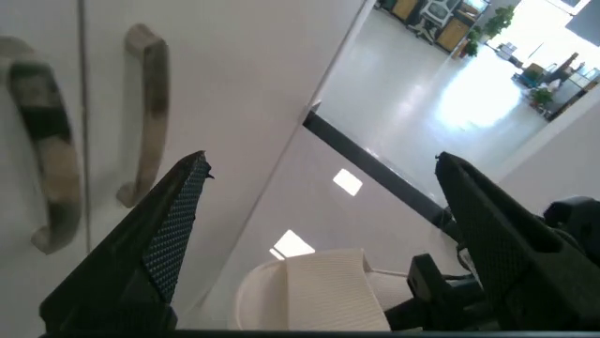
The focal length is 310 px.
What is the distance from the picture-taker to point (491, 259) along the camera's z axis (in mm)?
90

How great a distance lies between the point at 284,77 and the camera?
0.929 ft

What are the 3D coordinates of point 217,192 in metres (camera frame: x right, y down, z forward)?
(-0.091, 0.021, 0.341)

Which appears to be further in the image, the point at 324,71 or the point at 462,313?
the point at 324,71

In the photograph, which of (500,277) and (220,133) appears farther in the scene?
(220,133)

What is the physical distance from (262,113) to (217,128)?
0.066 metres

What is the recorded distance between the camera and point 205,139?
0.771ft

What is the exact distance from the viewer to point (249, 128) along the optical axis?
293 millimetres

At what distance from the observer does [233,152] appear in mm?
303

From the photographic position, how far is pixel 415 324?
235 millimetres

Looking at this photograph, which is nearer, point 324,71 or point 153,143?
point 153,143

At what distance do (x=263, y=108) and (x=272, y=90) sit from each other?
19 millimetres

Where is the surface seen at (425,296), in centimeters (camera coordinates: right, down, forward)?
(10.3, 10.0, 25.0)

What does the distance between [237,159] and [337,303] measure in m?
0.172

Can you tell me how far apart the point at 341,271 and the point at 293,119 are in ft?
0.696

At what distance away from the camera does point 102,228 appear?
0.186 m

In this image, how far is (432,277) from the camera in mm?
255
